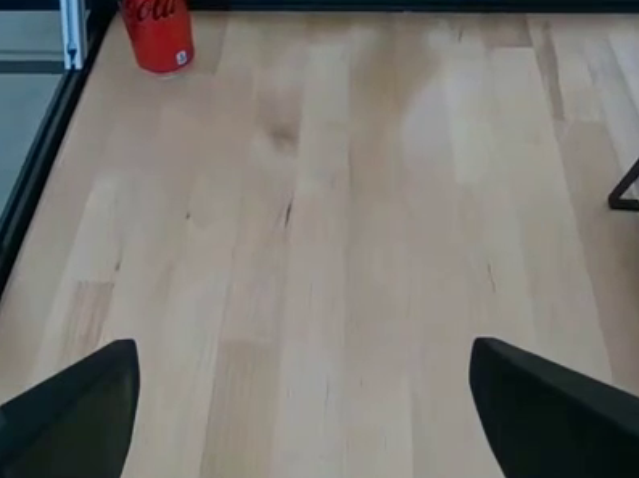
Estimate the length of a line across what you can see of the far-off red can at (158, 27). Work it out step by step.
Real span: about 6.2 cm
Endpoints: (128, 33), (189, 23)
Span in the image = sqrt((189 - 128)^2 + (33 - 23)^2) = 62 px
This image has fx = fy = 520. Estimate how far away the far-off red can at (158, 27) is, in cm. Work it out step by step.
Distance = focal length * real span / span in the image = 520 * 6.2 / 62 = 52.0 cm
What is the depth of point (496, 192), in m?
0.452
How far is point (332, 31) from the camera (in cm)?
57.8
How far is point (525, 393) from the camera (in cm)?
8.7
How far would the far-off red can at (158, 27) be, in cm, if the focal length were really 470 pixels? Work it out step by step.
Distance = focal length * real span / span in the image = 470 * 6.2 / 62 = 47.0 cm
